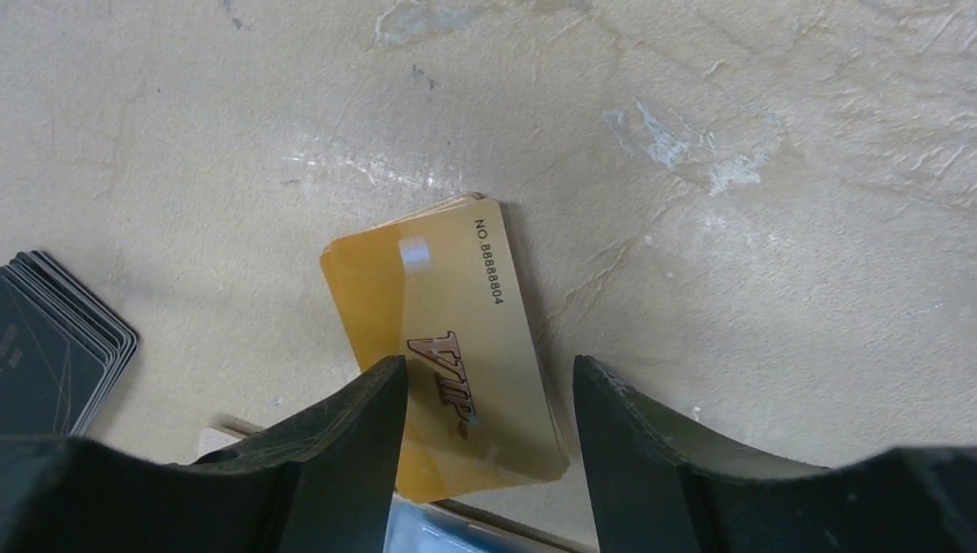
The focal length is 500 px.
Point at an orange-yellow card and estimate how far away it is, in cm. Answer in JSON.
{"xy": [418, 273], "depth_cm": 14.8}
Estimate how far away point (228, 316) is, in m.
0.17
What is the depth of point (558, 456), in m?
0.15
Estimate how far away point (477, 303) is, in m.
0.15
